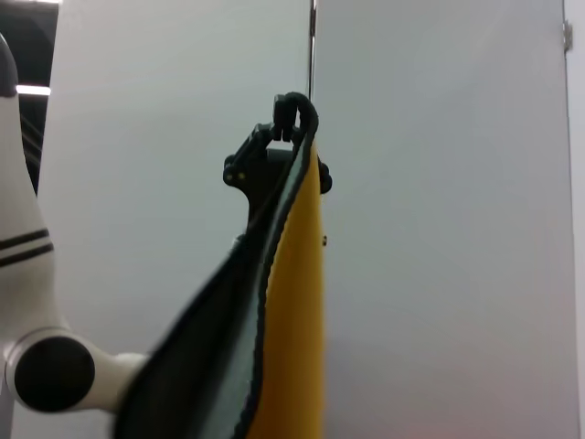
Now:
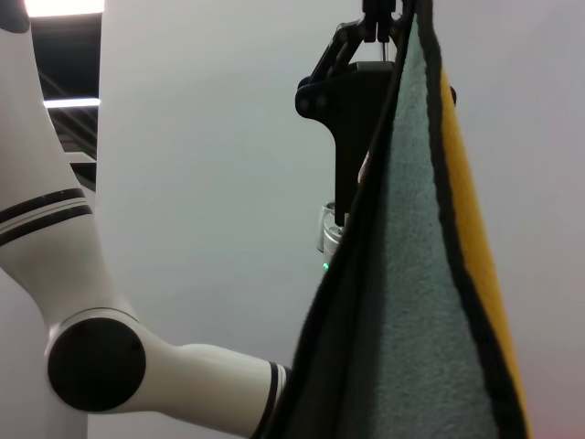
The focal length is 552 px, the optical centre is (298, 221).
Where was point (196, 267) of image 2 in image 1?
[128, 281]
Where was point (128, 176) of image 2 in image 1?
[70, 192]
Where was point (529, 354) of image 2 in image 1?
[404, 374]
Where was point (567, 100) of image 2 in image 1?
[451, 170]
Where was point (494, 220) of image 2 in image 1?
[386, 262]
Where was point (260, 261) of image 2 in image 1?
[187, 280]
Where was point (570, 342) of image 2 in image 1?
[436, 366]
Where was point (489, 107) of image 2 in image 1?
[391, 168]
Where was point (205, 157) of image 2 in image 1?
[145, 183]
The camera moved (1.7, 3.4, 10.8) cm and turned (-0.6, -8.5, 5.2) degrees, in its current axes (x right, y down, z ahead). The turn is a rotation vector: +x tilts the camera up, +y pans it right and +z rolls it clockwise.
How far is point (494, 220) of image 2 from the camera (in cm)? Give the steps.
Same point in image 1: (386, 262)
Lens distortion: small
Without the rotation = (386, 262) rotated by (0.6, 8.5, -5.2) degrees = (476, 245)
Shift in y = 245 - 220 = 25 px
Pixels from centre = 245 - 221 = 24 px
Depth = (focal length * move down - pixels from centre * move ahead) / shift = (552 * 3.4 - 24 * 10.8) / 25 = (1876.8 - 259.2) / 25 = 1617.6 / 25 = 64.7 cm
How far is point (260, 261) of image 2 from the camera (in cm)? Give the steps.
Same point in image 1: (187, 280)
Lens distortion: small
Without the rotation = (187, 280) rotated by (0.6, 8.5, -5.2) degrees = (276, 279)
Shift in y = 279 - 261 = 18 px
Pixels from centre = 279 - 221 = 58 px
Depth = (focal length * move down - pixels from centre * move ahead) / shift = (552 * 3.4 - 58 * 10.8) / 18 = (1876.8 - 626.4) / 18 = 1250.4 / 18 = 69.5 cm
